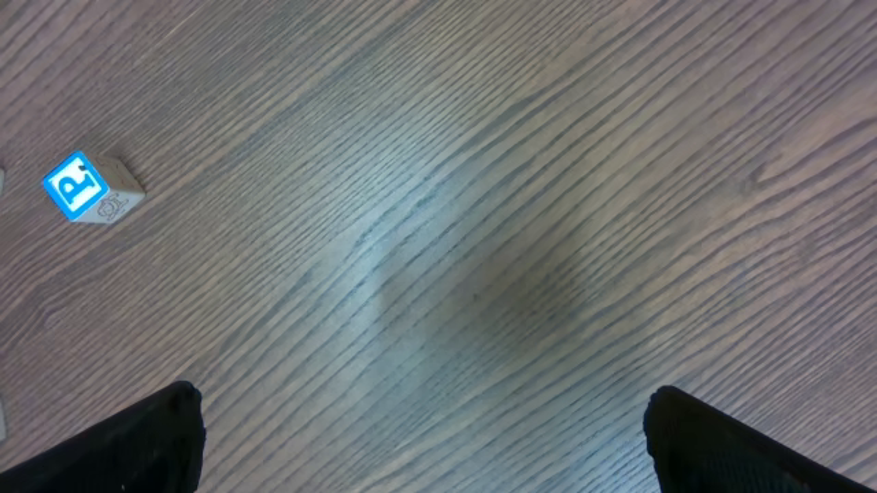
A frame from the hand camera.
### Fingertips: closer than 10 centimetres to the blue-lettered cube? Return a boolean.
false

